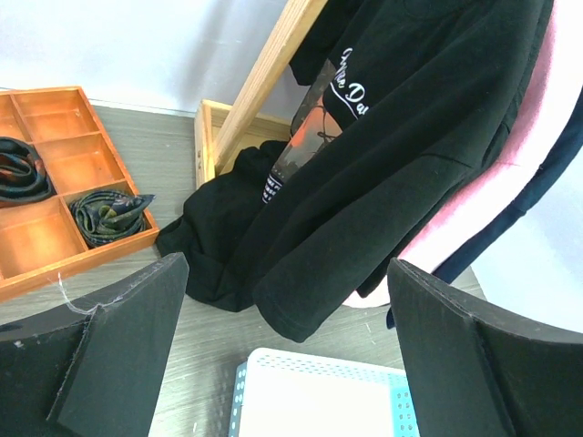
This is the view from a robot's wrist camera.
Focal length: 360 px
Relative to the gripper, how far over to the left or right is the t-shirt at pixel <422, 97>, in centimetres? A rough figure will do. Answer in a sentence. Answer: Taken left-right from the claw, the t-shirt at pixel <422, 97> is located 9 centimetres right.
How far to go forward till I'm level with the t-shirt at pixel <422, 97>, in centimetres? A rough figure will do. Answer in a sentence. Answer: To be level with the t-shirt at pixel <422, 97>, the gripper must still advance 15 centimetres.
